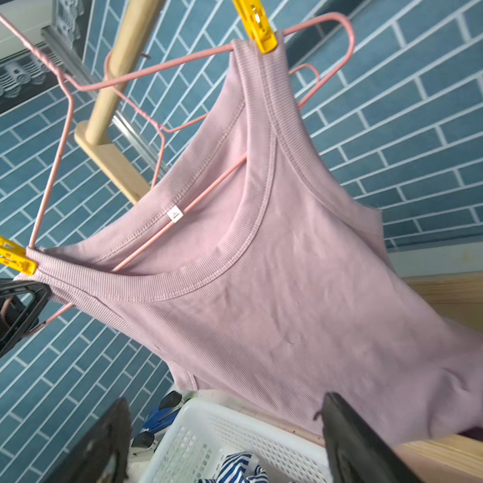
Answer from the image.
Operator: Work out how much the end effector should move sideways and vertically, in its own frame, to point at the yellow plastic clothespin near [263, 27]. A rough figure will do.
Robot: 0.03 meters right / 0.13 meters up.
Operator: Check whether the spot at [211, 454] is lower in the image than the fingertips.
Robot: Yes.
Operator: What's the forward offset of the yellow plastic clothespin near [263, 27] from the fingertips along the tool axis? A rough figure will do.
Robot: Around 0.17 meters.
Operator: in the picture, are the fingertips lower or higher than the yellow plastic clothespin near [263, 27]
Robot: Lower.
